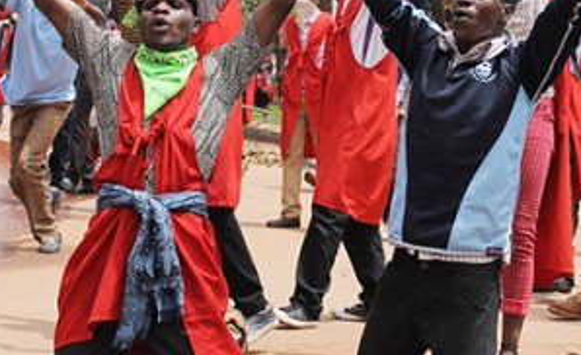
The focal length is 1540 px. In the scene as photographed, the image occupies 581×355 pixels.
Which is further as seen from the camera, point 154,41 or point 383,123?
point 383,123

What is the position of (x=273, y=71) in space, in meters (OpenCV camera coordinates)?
(-0.40, -2.57, 37.38)

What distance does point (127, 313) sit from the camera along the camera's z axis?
5.77 m

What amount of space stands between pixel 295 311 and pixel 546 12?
9.49ft

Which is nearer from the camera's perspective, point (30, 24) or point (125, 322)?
point (125, 322)

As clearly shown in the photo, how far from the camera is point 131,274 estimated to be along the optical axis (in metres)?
5.79

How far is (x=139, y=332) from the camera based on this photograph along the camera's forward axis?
228 inches

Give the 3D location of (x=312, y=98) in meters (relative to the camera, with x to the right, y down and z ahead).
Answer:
(0.16, -0.55, 10.81)

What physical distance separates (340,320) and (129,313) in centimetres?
255

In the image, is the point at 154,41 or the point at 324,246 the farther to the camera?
the point at 324,246

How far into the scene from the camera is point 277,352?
23.8 ft

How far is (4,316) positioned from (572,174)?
2.98 meters

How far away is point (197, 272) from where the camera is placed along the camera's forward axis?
5.88 metres

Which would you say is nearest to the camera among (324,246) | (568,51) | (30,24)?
(568,51)

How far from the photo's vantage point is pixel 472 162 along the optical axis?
218 inches

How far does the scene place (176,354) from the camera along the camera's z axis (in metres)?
5.84

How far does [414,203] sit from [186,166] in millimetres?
895

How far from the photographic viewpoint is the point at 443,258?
5.54 meters

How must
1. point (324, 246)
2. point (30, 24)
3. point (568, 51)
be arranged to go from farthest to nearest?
point (30, 24), point (324, 246), point (568, 51)

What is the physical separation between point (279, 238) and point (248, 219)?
125 cm

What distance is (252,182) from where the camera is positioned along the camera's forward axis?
52.4 ft

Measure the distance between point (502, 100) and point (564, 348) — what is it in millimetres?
2509

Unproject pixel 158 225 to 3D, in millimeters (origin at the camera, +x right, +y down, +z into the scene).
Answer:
(-490, 178, 5789)
